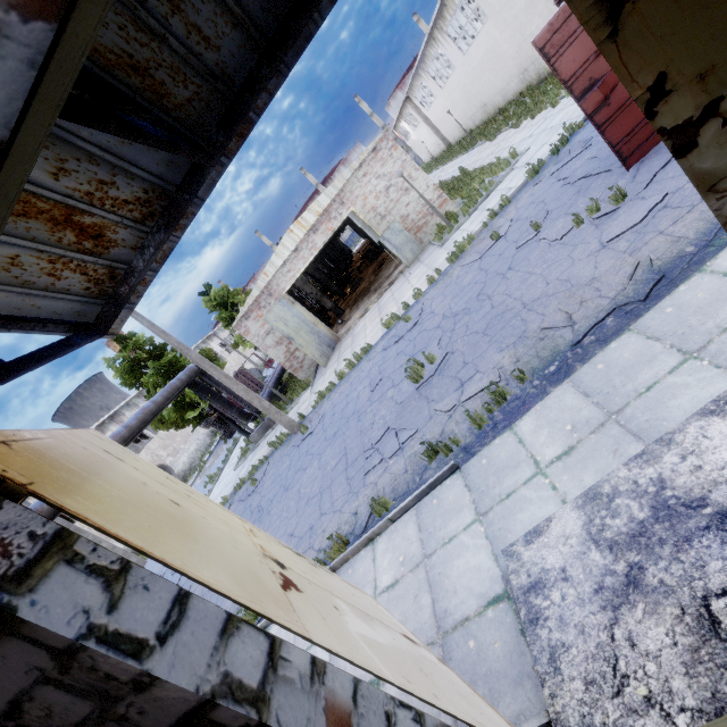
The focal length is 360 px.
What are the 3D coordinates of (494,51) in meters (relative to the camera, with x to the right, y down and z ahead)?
(8.57, -20.36, 23.73)

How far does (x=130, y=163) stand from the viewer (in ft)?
6.55

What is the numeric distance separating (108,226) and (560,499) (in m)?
4.72

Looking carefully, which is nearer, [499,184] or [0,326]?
[0,326]

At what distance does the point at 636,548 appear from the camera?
2.99 metres

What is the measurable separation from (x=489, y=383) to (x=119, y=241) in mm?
5603

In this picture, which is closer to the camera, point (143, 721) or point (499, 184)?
point (143, 721)

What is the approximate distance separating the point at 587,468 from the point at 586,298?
3068mm

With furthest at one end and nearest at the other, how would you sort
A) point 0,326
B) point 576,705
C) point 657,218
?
1. point 657,218
2. point 576,705
3. point 0,326

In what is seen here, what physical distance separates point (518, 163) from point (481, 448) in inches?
534

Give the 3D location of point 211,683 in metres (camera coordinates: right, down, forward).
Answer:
(-0.58, 1.21, 1.38)

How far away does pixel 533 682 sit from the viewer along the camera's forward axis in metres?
3.11

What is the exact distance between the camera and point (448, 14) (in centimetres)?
2433

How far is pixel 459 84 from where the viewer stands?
101 feet

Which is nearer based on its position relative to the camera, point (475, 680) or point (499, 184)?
point (475, 680)

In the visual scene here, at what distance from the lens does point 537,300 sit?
6.96m

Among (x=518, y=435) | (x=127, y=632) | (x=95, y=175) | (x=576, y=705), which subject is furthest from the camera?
(x=518, y=435)

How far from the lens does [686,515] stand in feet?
9.43

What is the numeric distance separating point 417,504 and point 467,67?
33895 mm

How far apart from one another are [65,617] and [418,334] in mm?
10292

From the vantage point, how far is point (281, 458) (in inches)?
565

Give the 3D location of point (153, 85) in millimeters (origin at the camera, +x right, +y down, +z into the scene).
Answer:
(-1043, -1383, 1810)

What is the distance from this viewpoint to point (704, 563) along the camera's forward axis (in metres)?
2.55
